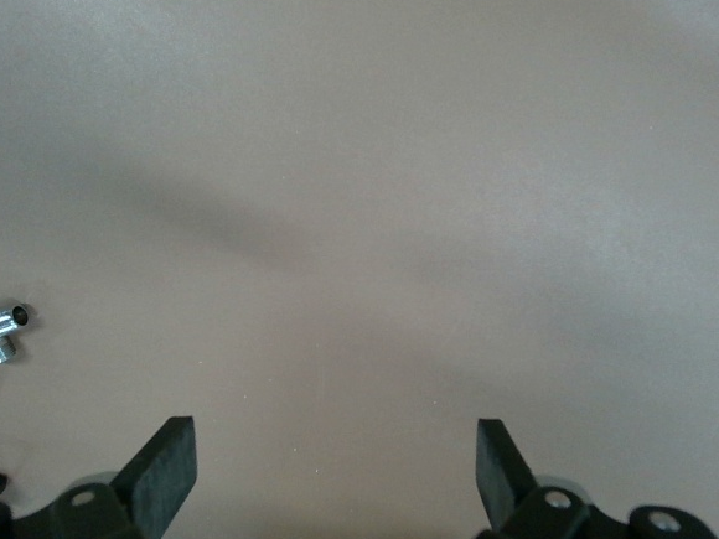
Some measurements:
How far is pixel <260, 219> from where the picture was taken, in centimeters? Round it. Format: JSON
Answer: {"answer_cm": 34}
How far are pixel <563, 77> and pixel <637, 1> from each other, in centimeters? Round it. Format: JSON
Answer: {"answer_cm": 7}
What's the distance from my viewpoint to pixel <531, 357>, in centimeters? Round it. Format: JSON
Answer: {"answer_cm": 37}
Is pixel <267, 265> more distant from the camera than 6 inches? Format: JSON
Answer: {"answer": true}
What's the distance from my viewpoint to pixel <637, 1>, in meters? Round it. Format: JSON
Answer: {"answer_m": 0.31}
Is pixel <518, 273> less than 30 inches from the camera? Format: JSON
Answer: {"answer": true}
